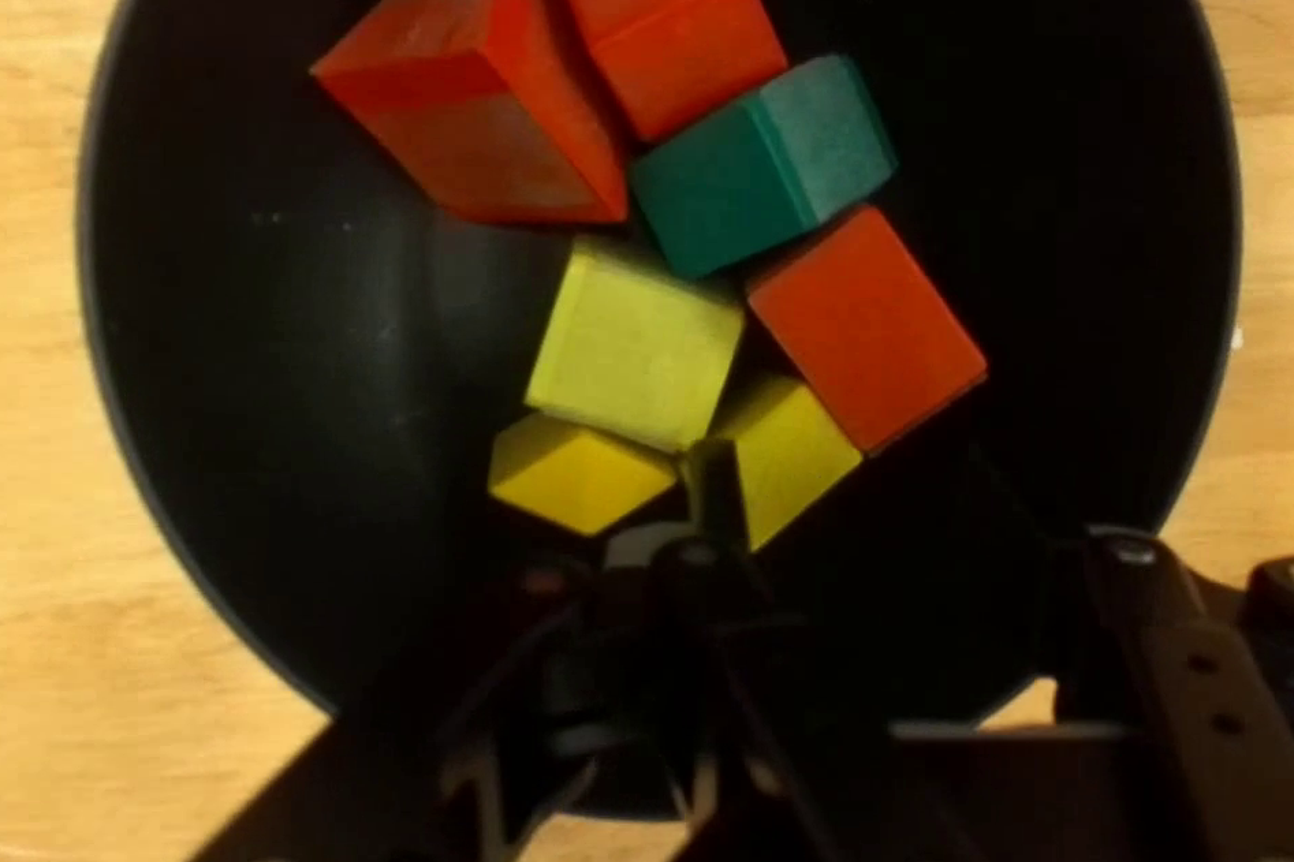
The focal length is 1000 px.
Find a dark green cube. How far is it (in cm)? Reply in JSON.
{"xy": [768, 165], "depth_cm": 16.1}
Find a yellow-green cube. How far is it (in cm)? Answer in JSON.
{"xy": [637, 342], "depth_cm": 17.9}
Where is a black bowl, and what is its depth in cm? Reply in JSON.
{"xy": [263, 474], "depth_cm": 16.1}
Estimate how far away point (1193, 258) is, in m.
0.16
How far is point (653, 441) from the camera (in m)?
0.18
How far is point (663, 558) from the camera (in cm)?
12.3
